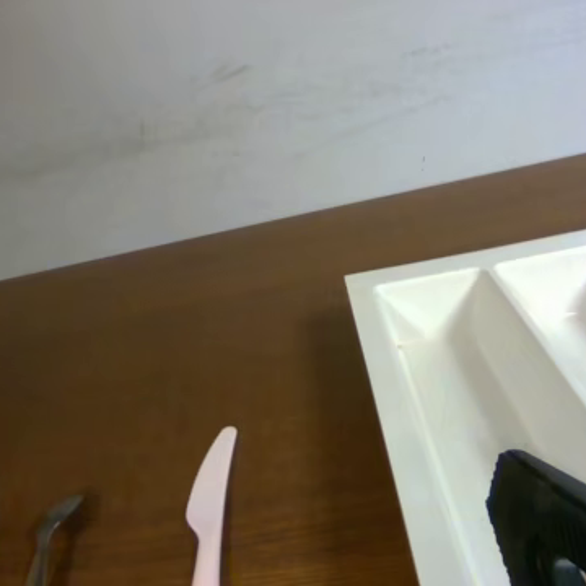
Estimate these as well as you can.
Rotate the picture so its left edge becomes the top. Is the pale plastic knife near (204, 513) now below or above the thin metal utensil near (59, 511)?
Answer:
Below
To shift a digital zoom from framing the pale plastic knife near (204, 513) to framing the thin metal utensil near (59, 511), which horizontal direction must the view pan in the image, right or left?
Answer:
Left
